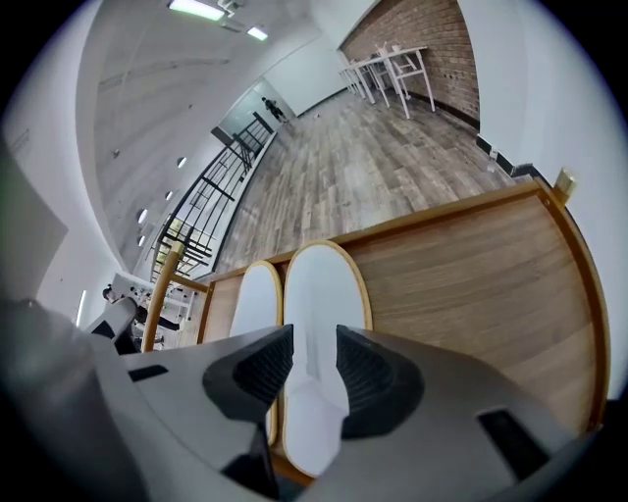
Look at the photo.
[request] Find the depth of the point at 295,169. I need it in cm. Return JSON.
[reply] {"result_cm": 204.8}
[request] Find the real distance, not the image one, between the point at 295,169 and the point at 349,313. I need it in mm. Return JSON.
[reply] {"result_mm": 2367}
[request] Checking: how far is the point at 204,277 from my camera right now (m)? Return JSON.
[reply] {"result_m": 2.328}
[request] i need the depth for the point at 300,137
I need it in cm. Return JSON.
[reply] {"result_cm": 276.4}
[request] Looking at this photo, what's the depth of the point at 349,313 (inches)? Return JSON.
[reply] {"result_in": 5.5}
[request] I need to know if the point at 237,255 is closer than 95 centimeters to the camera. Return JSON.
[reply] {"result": false}
